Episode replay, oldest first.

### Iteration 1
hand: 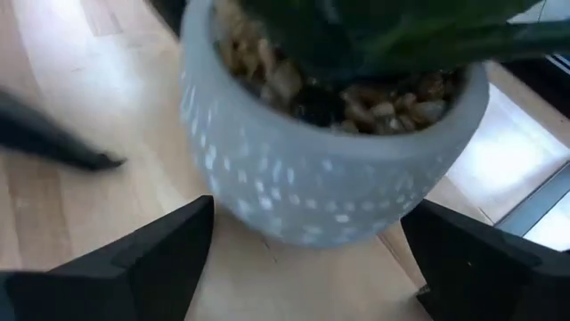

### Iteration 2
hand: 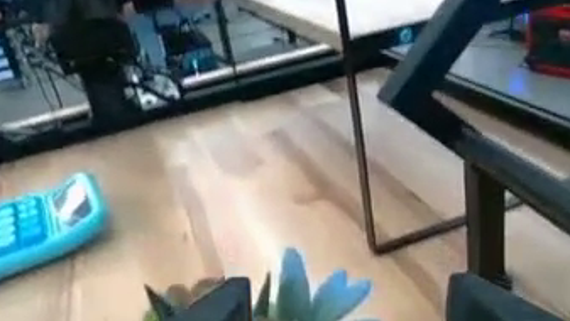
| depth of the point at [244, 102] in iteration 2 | 73.0 cm |
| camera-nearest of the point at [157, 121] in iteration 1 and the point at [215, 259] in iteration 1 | the point at [215, 259] in iteration 1 |
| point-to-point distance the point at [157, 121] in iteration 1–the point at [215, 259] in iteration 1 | 7.0 cm |
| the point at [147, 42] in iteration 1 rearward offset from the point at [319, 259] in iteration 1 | 4.7 cm |
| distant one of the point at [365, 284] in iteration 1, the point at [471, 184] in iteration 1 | the point at [471, 184] in iteration 1 |
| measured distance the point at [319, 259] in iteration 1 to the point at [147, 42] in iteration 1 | 14.7 cm |
